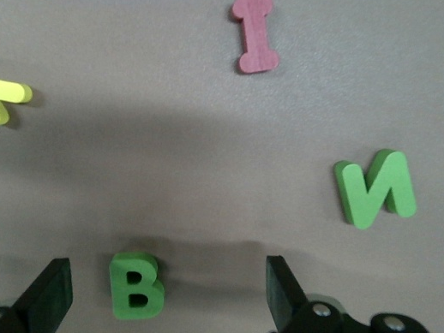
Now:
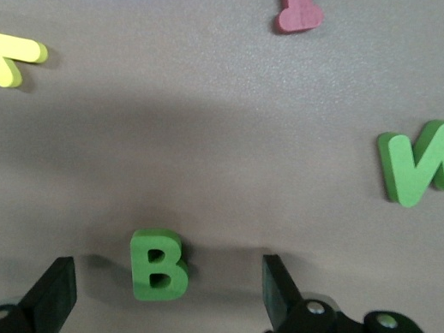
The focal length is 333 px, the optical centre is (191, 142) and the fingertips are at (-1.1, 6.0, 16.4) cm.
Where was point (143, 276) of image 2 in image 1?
[122, 296]
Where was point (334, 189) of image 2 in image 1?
[297, 213]
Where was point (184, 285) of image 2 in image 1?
[160, 304]
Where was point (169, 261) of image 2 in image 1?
[146, 282]
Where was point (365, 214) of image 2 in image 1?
[325, 235]
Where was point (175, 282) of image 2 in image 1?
[151, 302]
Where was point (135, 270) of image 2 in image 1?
[115, 291]
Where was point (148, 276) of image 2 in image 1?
[127, 297]
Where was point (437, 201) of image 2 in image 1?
[389, 223]
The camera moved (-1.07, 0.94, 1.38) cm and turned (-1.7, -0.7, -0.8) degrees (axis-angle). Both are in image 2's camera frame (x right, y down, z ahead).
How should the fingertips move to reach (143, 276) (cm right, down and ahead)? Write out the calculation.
In image 1: (122, 296)
Lens distortion: small
With the camera's turn undone = (122, 296) rotated by (1.7, 0.7, 0.8) degrees = (125, 283)
Parallax in x = 125 − 143 = -18 px
Pixels from centre = 125 − 191 = -66 px
Depth = (focal length × move right − pixels from centre × move ahead) / parallax = (333 × (-1.07) − (-66) × 1.38) / (-18) = (-356.31 − (-91.08)) / (-18) = -265.23 / (-18) = 14.7 cm
Right of the camera = (x − centre x) × depth / focal length = (143 − 191) × 14.7 / 333 = -2.1 cm
Down from the camera = (y − centre y) × depth / focal length = (276 − 142) × 14.7 / 333 = 5.9 cm
Offset = (right, down, depth) − fingertips = (-2.1, 5.9, 14.7) − (-1.1, 6.0, 16.4) = (-1.0, -0.1, -1.7) cm
Would the fingertips close on that exact spot? yes
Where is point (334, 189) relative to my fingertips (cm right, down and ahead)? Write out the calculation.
In image 1: (297, 213)
Lens distortion: small
With the camera's turn undone = (297, 213) rotated by (1.7, 0.7, 0.8) degrees = (300, 204)
Parallax in x = 300 − 334 = -34 px
Pixels from centre = 300 − 191 = 109 px
Depth = (focal length × move right − pixels from centre × move ahead) / parallax = (333 × (-1.07) − 109 × 1.38) / (-34) = (-356.31 − 150.42) / (-34) = -506.73 / (-34) = 14.9 cm
Right of the camera = (x − centre x) × depth / focal length = (334 − 191) × 14.9 / 333 = 6.4 cm
Down from the camera = (y − centre y) × depth / focal length = (189 − 142) × 14.9 / 333 = 2.1 cm
Offset = (right, down, depth) − fingertips = (6.4, 2.1, 14.9) − (-1.1, 6.0, 16.4) = (7.5, -3.9, -1.5) cm
Would the fingertips close on that exact spot? no
